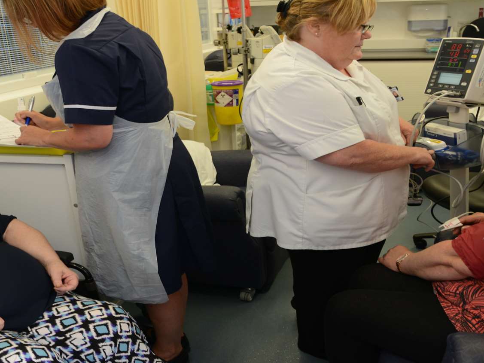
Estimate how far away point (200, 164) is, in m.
2.564
